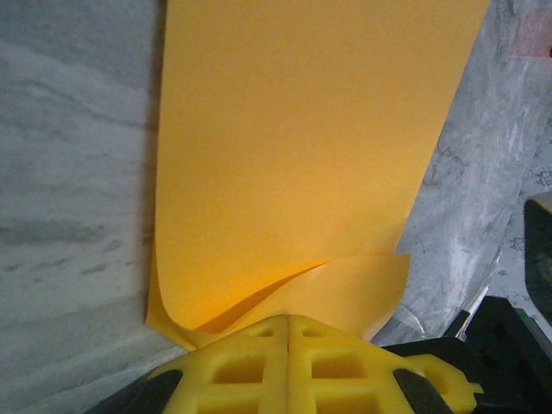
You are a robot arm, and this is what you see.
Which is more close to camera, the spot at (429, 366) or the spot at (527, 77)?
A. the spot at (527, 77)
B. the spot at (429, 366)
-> B.
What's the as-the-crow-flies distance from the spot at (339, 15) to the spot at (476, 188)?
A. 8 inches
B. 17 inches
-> A.
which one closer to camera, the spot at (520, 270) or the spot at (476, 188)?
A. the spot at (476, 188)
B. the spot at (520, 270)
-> A.
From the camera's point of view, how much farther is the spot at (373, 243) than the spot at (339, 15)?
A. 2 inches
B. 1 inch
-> A.
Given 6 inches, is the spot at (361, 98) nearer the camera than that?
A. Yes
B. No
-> A.
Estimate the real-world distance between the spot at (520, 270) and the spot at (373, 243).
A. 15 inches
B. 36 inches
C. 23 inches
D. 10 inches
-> C.
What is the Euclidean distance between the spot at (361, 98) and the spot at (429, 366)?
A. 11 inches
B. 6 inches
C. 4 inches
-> C.
